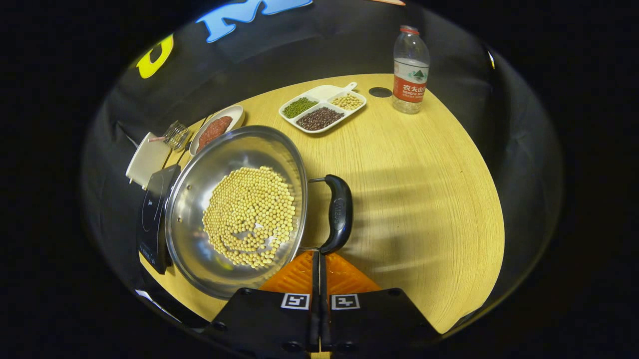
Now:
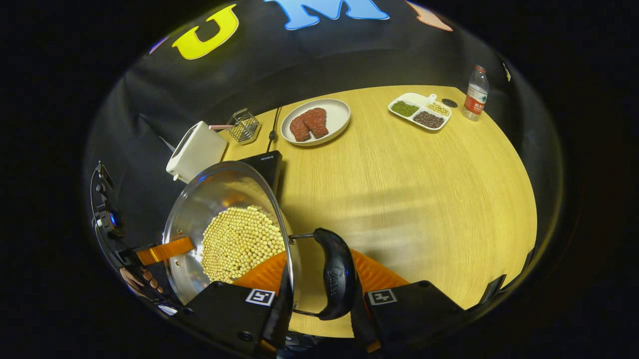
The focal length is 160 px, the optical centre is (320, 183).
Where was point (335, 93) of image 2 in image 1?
[256, 95]
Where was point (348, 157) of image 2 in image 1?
hidden
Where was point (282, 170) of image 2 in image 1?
hidden
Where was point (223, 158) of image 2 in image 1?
[165, 164]
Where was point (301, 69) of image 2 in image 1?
[223, 76]
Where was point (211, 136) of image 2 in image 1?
[157, 145]
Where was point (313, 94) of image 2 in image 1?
[237, 99]
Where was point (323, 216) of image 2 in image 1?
hidden
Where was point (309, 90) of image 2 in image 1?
[233, 95]
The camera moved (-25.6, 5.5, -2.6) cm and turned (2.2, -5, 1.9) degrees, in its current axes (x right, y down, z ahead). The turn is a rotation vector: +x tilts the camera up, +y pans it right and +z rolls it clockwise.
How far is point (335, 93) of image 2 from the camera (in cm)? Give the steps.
In image 1: (256, 95)
Lens distortion: too large to triangulate
Depth ≈ 52.3 cm
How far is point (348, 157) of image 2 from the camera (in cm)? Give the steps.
In image 1: hidden, so can't triangulate
Depth ≈ 35.1 cm
